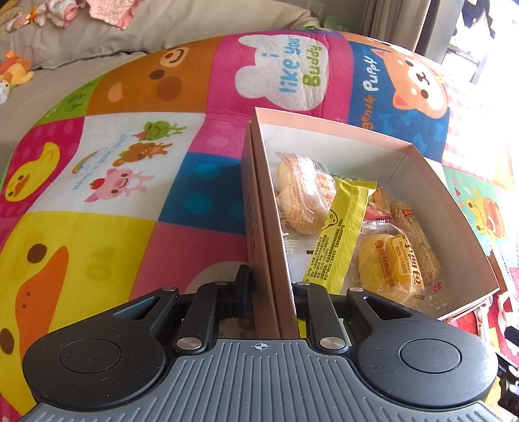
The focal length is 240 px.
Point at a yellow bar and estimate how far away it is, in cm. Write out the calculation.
Position in the image: (341, 227)
Opposite edges: (322, 227), (357, 239)
Span in pixels = sqrt((357 - 322)^2 + (239 - 227)^2) = 37 px
True span: about 2.5 cm
Depth = focal length * true span / span in pixels = 240 * 2.5 / 37 = 16.2 cm
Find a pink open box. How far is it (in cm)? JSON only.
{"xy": [418, 162], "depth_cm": 22.6}
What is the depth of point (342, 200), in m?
0.163
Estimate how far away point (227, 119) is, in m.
0.301
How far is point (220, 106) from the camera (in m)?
0.301
